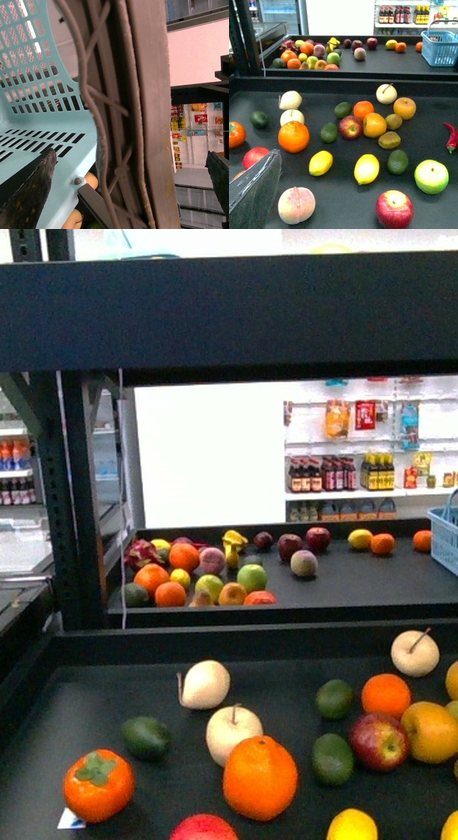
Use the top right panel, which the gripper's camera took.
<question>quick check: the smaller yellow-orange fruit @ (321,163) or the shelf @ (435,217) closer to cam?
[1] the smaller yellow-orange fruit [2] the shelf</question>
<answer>[2]</answer>
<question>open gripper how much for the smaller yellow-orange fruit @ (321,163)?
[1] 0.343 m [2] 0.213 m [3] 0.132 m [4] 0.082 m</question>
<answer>[4]</answer>
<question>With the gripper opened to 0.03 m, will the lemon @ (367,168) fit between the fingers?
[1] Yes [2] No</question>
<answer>[2]</answer>
